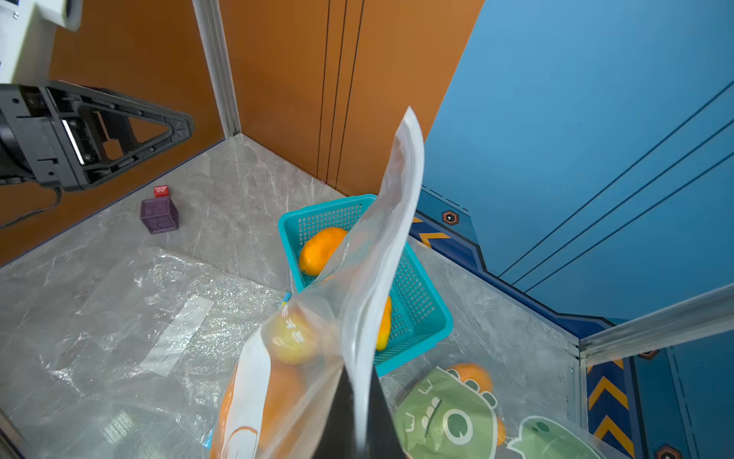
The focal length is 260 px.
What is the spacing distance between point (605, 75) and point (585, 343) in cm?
61.3

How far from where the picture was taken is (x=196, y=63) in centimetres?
68.9

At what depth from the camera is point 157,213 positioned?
57.5 centimetres

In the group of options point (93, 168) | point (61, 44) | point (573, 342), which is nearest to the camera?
point (93, 168)

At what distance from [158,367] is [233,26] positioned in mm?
728

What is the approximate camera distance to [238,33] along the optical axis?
651 mm

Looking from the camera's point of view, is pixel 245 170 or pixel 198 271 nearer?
pixel 198 271

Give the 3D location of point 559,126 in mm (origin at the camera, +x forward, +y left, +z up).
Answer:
(436, -339, 154)

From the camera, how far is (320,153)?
2.495ft

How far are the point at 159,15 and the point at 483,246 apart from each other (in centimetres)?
91.0

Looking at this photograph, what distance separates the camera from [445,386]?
454 millimetres

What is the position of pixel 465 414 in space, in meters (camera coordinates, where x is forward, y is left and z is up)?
(0.404, -0.168, -0.278)

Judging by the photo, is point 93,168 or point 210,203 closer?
point 93,168

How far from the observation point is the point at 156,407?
1.400 feet

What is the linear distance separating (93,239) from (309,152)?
0.54 meters

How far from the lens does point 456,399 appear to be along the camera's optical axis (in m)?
0.43

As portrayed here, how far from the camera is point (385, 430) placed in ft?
0.21
